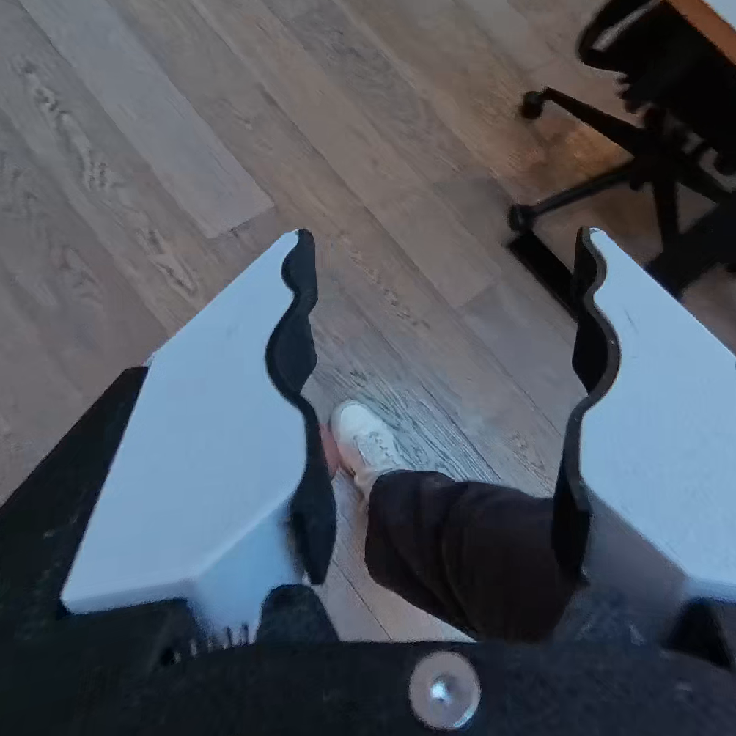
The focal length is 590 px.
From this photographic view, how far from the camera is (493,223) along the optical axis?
136.2 cm

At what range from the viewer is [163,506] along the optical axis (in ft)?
0.253

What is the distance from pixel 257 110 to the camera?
1372mm

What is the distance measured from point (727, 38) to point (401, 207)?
0.802m

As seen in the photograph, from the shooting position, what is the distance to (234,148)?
1.332m

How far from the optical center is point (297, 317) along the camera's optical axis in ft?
0.341

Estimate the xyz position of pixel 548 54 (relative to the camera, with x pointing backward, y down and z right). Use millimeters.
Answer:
(-1576, -938, 534)

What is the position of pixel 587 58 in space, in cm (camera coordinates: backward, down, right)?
(-103.4, -61.4, 43.0)

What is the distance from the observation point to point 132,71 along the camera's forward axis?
1.361 m

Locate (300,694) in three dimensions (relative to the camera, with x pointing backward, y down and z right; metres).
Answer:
(-0.056, 0.027, -0.005)

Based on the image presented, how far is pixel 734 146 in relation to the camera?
0.881 meters

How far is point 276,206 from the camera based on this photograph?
130.1 cm

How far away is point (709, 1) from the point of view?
617 millimetres
